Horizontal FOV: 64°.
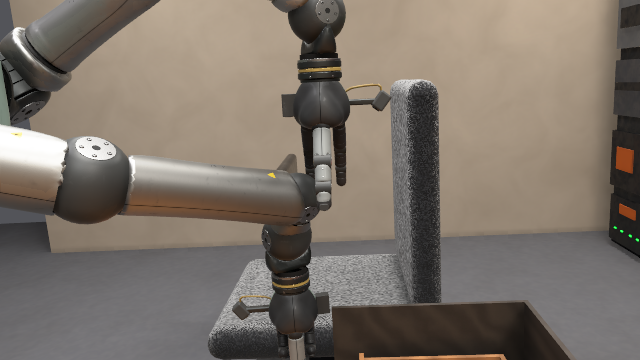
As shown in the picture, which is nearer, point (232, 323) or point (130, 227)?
point (232, 323)

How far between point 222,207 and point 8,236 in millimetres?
4743

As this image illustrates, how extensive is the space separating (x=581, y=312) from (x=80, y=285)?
2920 millimetres

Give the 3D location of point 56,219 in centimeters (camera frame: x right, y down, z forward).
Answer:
(-203.0, 30.4, 392.8)

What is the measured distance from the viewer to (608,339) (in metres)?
2.248

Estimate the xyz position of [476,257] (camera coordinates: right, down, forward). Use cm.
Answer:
(102.5, 50.7, 333.9)

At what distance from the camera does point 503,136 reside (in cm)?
363.2

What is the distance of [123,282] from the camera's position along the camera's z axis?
10.736 ft

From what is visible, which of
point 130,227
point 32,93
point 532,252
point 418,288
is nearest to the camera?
point 32,93

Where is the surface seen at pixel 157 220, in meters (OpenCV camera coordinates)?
(-1.239, 0.309, 3.887)

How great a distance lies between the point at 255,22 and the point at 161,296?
1.936 metres

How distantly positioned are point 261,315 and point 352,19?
8.519ft

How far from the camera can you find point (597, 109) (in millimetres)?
3562

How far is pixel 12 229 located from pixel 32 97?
4.633m

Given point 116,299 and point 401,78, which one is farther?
point 401,78

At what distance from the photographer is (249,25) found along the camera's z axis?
11.727ft

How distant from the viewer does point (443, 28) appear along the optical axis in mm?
3512

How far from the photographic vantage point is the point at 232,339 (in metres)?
1.356

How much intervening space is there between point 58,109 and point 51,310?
1.575 meters

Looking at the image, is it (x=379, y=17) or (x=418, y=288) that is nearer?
(x=418, y=288)

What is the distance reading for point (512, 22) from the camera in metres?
3.481

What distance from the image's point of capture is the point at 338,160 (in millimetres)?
771

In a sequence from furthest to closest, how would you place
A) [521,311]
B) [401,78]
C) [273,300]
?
[401,78], [273,300], [521,311]
